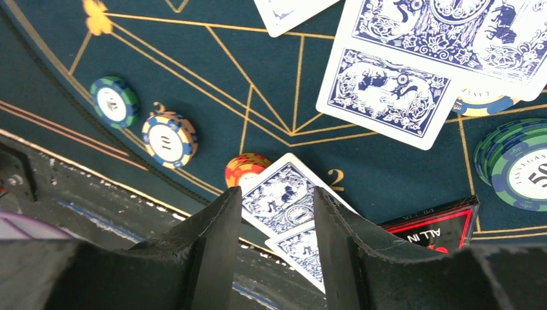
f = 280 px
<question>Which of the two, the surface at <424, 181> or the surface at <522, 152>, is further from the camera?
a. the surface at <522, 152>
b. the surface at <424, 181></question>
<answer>b</answer>
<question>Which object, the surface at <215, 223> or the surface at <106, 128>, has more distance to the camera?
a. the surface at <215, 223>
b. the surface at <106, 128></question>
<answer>b</answer>
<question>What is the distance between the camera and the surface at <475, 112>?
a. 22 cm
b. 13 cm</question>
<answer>b</answer>
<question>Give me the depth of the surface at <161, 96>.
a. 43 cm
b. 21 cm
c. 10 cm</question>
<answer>b</answer>
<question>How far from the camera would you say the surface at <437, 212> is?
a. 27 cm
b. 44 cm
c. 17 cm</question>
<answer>c</answer>
